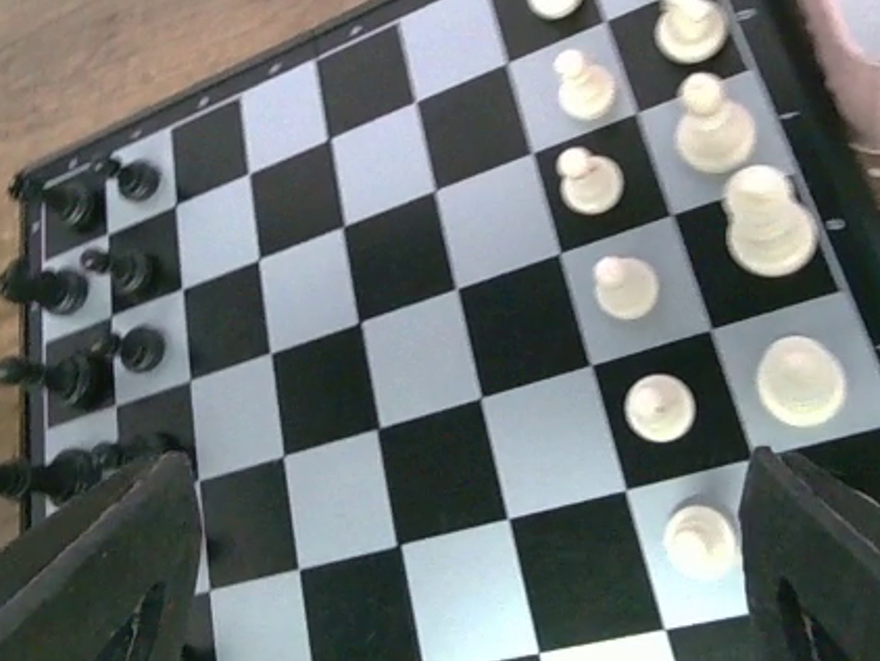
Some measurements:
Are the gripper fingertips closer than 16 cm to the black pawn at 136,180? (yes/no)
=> no
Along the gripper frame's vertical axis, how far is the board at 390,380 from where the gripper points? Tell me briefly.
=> You'd move 7.0 cm down.
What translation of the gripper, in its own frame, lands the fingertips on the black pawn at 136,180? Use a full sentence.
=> The gripper should go 11.7 cm left, 4.0 cm down and 19.2 cm forward.
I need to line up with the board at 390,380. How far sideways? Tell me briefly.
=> Maybe 2.1 cm left.
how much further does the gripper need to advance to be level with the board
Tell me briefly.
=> About 11.8 cm, forward only.
